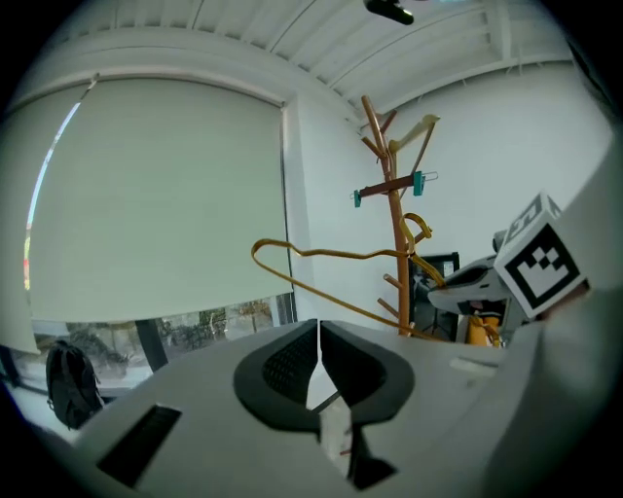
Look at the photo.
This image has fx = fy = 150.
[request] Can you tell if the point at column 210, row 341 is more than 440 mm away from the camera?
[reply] Yes.
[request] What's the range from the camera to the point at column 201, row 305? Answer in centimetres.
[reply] 61.5 cm.
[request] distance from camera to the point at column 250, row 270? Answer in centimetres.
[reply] 81.9 cm.
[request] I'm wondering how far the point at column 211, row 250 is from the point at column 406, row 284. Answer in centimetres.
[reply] 87.4 cm.
